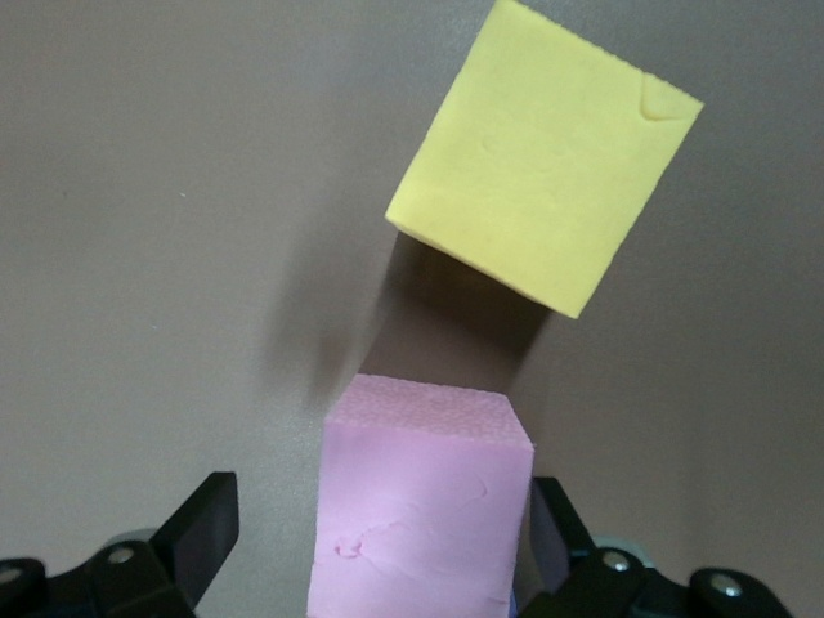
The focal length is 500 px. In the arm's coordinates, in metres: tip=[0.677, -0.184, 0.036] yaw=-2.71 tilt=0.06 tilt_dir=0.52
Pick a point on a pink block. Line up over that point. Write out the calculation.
Pink block: at (428, 462)
Going straight down, the gripper lands at: (384, 503)
Offset right in the image ≈ 0.015 m
Offset up in the image ≈ 0.022 m
Image right, in the arm's axes = (cos(yaw), sin(yaw)) = (cos(-2.71), sin(-2.71)) = (-0.908, -0.418)
Image up, in the arm's axes = (-sin(yaw), cos(yaw)) = (0.418, -0.908)
Move = offset right × image right + offset up × image up = 0.015 × (-0.908, -0.418) + 0.022 × (0.418, -0.908) = (-0.004, -0.026) m
Target = tip + move = (0.677, -0.184) + (-0.004, -0.026) = (0.673, -0.210) m
Distance to move = √((-0.004)² + (-0.026)²) = 0.026 m
Lined up to begin with (within 0.02 m)? 0.026 ≥ 0.02, so no
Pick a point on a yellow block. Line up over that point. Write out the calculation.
Yellow block: at (554, 138)
Going straight down, the gripper lands at: (384, 503)
Offset right in the image ≈ 0.049 m
Offset up in the image ≈ 0.109 m
Image right, in the arm's axes = (cos(yaw), sin(yaw)) = (cos(-2.71), sin(-2.71)) = (-0.908, -0.418)
Image up, in the arm's axes = (-sin(yaw), cos(yaw)) = (0.418, -0.908)
Move = offset right × image right + offset up × image up = 0.049 × (-0.908, -0.418) + 0.109 × (0.418, -0.908) = (0.001, -0.119) m
Target = tip + move = (0.677, -0.184) + (0.001, -0.119) = (0.678, -0.303) m
Distance to move = √(0.001² + (-0.119)²) = 0.119 m
Lined up to begin with (within 0.02 m)? 0.119 ≥ 0.02, so no
